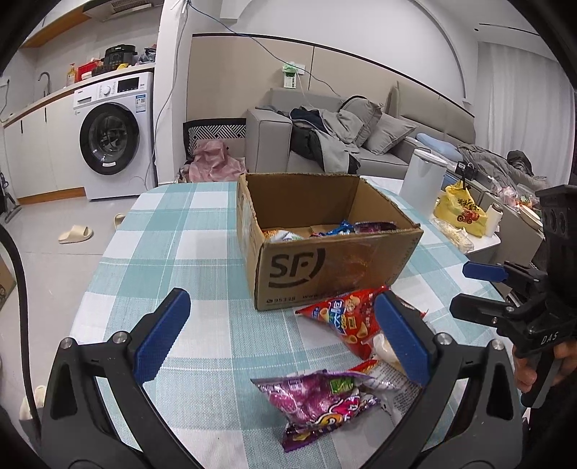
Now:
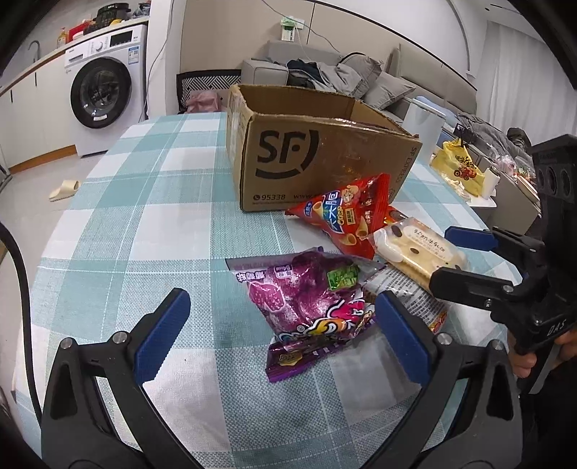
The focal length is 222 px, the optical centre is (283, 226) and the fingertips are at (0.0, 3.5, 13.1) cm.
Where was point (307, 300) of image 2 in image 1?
[314, 402]
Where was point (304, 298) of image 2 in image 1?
[312, 400]
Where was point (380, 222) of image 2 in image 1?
[377, 326]
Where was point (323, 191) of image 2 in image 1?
[329, 292]
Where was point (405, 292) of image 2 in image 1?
[394, 386]
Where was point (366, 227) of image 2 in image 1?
[366, 330]
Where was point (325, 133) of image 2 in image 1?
[331, 249]
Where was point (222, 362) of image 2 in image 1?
[248, 439]
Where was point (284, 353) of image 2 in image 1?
[296, 434]
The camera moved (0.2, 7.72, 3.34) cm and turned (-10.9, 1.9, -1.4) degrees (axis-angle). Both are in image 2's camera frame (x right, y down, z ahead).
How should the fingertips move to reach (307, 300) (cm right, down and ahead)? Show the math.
In image 1: (314, 402)
Lens distortion: too large to triangulate
Estimated depth: about 14.4 cm
Right of the camera: about 1.7 cm
Down from the camera: about 5.0 cm
Offset = (right, down, depth) - fingertips = (1.7, 5.0, 14.4) - (0.0, 3.5, 13.1) = (1.7, 1.5, 1.3) cm
Between the fingers? no
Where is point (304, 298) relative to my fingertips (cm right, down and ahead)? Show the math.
In image 1: (312, 400)
Lens distortion: too large to triangulate
Estimated depth: about 14.4 cm
Right of the camera: about 1.5 cm
Down from the camera: about 4.8 cm
Offset = (right, down, depth) - fingertips = (1.5, 4.8, 14.4) - (0.0, 3.5, 13.1) = (1.5, 1.3, 1.3) cm
Between the fingers? maybe
